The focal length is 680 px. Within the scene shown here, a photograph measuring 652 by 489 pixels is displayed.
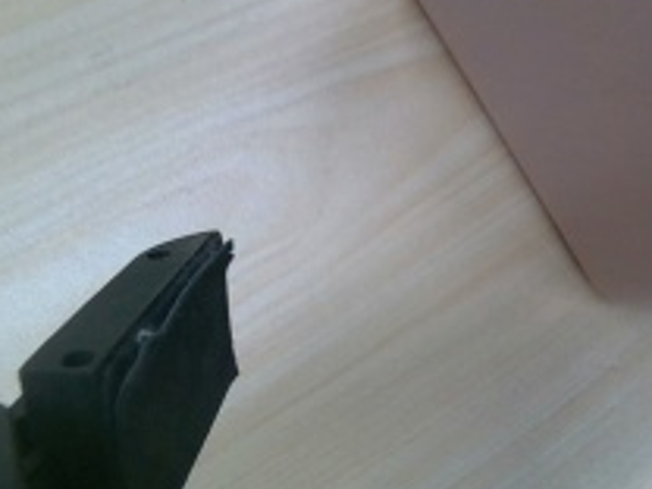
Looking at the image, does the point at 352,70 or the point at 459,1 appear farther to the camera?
the point at 352,70

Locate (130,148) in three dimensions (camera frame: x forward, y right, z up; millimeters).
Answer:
(194, -53, 26)

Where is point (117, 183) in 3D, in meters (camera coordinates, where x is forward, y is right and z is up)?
(0.193, -0.056, 0.017)

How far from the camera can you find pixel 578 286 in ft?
0.68

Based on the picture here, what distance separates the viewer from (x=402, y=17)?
0.21 meters

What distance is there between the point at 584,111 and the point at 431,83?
59 mm

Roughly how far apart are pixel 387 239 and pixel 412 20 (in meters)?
0.07

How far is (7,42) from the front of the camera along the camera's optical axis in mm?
192

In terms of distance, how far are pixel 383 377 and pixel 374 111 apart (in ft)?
0.26

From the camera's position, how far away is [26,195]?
0.19m

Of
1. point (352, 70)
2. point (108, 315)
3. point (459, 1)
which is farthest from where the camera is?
point (352, 70)

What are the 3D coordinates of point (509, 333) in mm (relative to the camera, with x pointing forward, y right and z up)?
(204, 56, -27)

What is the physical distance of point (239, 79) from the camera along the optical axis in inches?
7.88

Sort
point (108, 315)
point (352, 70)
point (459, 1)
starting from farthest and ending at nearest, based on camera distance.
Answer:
point (352, 70), point (459, 1), point (108, 315)

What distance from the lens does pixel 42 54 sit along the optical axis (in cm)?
19.3

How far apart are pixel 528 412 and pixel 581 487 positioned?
0.03 m

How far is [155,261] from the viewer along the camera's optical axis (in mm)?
92

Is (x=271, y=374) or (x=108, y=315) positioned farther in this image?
(x=271, y=374)

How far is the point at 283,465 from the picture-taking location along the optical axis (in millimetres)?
191

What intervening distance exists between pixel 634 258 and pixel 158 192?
132 millimetres

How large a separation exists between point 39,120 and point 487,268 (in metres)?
0.13

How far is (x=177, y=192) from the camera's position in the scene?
0.638 feet

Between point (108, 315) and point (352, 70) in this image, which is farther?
point (352, 70)
